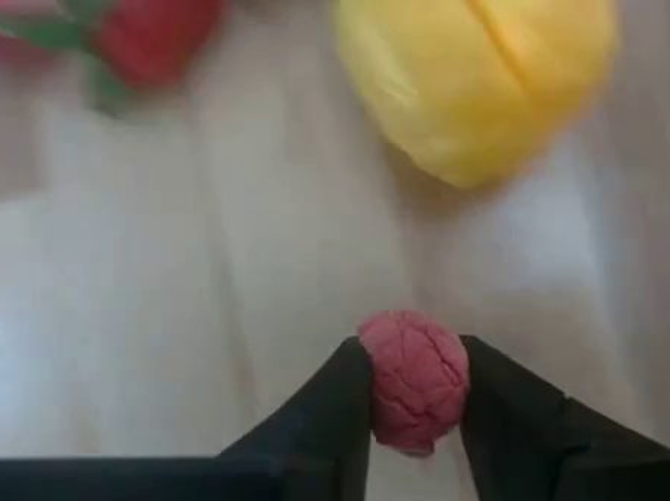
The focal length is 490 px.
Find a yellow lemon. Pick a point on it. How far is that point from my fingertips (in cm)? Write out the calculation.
Where the fingertips would meet: pixel (413, 354), depth ~ 10.9 cm
Yellow lemon: pixel (475, 72), depth ~ 7.9 cm
Ahead = object depth - fingertip depth = 7.9 - 10.9 = -3.0 cm
Right of the fingertips ~ 0.7 cm
Down from the fingertips ~ -5.1 cm
Distance = sqrt(ahead**2 + right**2 + down**2) = sqrt((-3.0)**2 + 0.7**2 + (-5.1)**2) = 6.0 cm
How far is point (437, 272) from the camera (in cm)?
11.8
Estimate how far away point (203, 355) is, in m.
0.122
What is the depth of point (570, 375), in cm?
11.3
